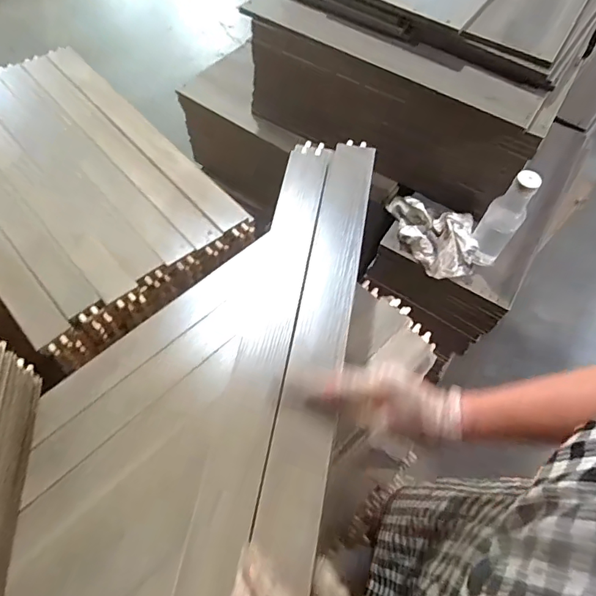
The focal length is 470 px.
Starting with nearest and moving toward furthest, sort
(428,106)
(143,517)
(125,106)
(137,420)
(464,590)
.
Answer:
(464,590)
(143,517)
(137,420)
(428,106)
(125,106)

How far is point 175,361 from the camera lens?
68.0cm

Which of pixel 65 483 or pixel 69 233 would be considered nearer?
pixel 65 483

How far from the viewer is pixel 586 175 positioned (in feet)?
5.410

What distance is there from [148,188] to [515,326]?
1.061 metres

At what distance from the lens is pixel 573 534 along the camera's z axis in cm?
24.8

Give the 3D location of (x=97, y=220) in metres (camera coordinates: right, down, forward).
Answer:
(-0.342, -0.132, 0.810)

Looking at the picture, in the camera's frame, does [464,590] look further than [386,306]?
No

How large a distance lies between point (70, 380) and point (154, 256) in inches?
9.24

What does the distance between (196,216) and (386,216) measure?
0.375 m

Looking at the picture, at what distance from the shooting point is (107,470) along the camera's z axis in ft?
1.985

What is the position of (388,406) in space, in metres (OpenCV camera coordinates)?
(0.085, 0.103, 0.447)

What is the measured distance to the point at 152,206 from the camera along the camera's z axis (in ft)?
2.711

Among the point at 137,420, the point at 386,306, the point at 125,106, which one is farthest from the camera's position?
the point at 125,106

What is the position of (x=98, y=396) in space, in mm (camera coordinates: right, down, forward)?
(-274, 135, 651)

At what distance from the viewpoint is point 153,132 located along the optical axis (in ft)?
2.970

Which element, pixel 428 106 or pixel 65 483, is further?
pixel 428 106

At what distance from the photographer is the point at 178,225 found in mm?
813

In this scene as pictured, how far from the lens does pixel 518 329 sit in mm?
1351

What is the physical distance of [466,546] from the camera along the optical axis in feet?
1.389

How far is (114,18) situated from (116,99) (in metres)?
1.759

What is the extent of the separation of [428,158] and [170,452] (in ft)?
2.374

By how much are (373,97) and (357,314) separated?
43.7cm
